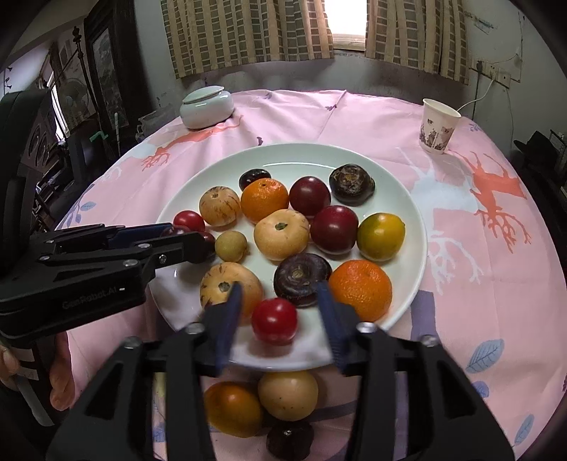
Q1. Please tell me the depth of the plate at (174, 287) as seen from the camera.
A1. 16.7 centimetres

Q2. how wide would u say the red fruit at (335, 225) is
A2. 3.7 centimetres

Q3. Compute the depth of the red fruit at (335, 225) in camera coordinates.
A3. 16.4 centimetres

